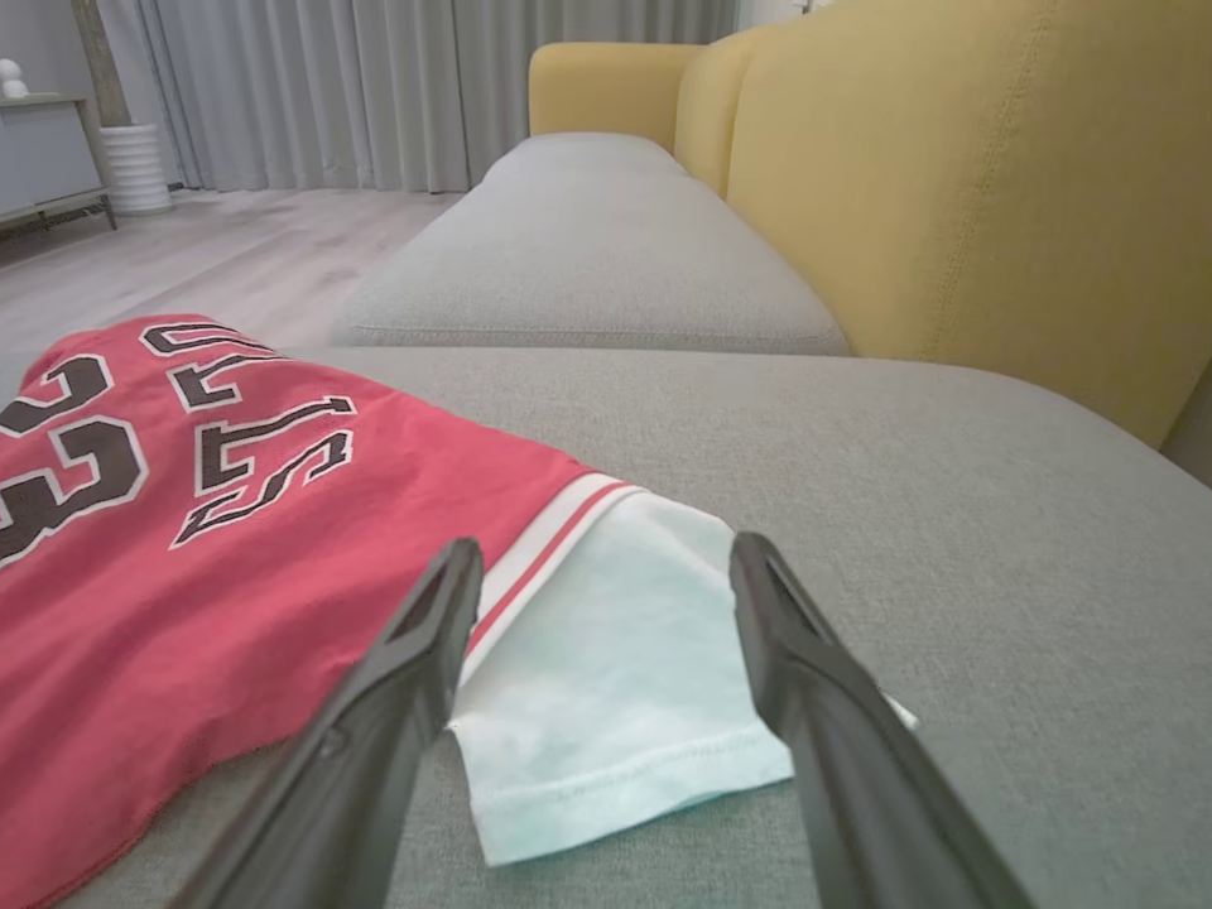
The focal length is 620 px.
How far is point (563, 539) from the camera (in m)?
0.206
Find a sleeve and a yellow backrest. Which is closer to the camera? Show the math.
Sleeve: pixel (609, 683), depth: about 19.0 cm
Yellow backrest: pixel (999, 177), depth: about 50.2 cm
Compare the depths: 19.0 < 50.2
Answer: sleeve
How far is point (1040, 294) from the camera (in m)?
0.535
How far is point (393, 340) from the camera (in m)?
0.612
